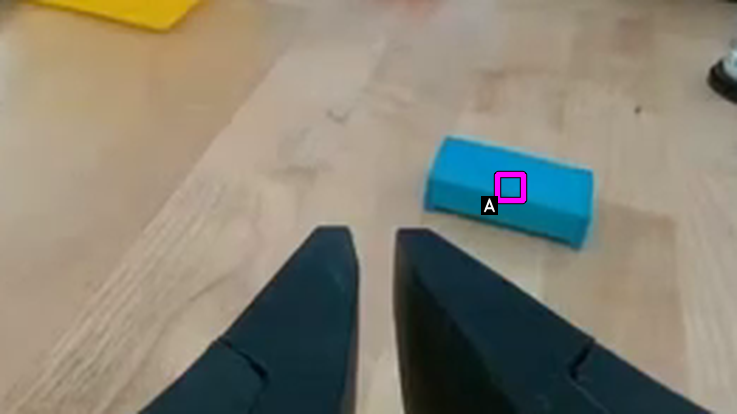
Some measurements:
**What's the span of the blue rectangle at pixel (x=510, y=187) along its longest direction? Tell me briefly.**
around 0.062 metres

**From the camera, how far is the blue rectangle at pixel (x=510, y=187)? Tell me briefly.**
About 0.349 metres from the camera.

